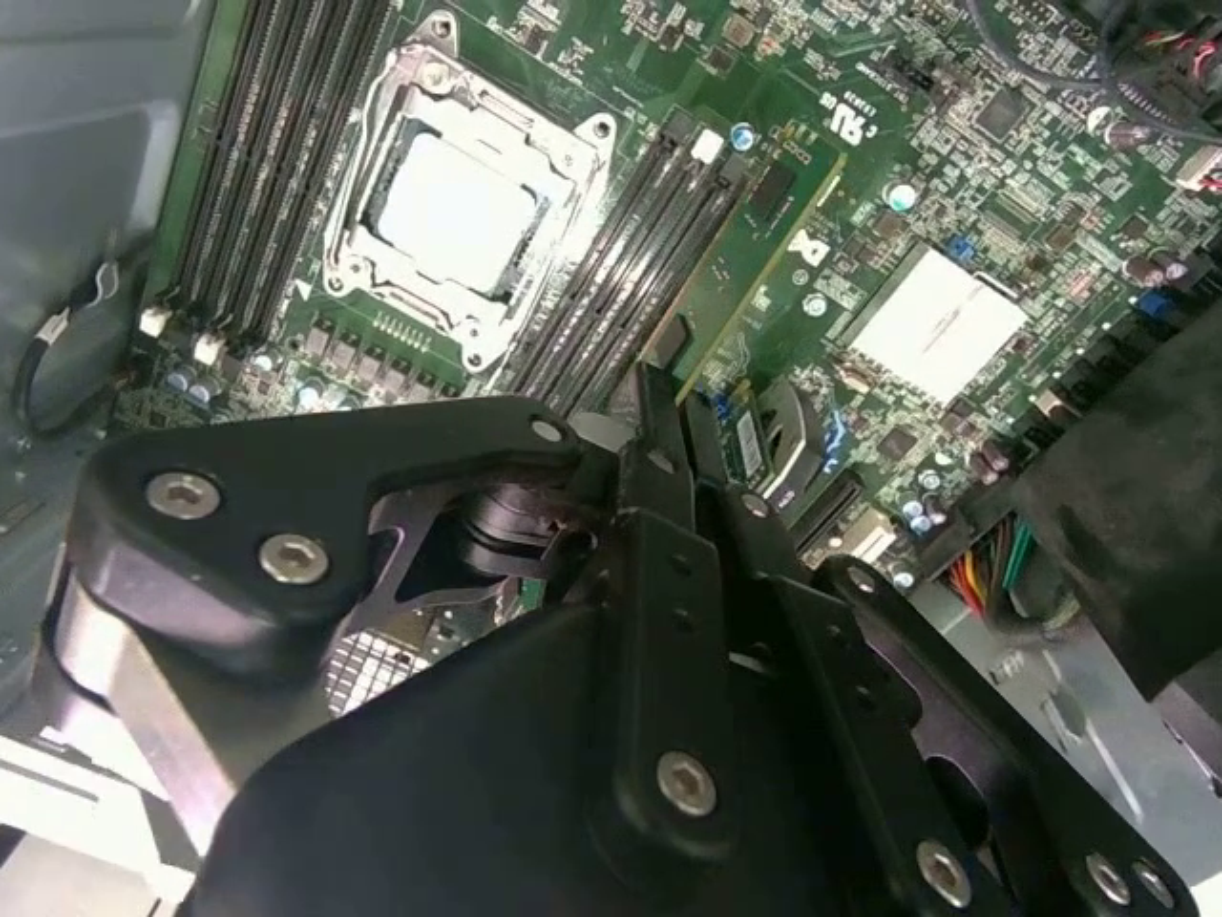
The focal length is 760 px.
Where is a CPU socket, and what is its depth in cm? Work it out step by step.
Location: (468, 199)
Edges: (362, 137), (574, 255)
Size in pixels = √((574 − 362)² + (255 − 137)²) = 243 px
Real size ≈ 7.7 cm
Depth = focal length × real size / size in pixels = 760 × 7.7 / 243 = 24.1 cm
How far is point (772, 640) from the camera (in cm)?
9.7
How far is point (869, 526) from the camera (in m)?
0.299
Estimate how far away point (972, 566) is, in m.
0.283
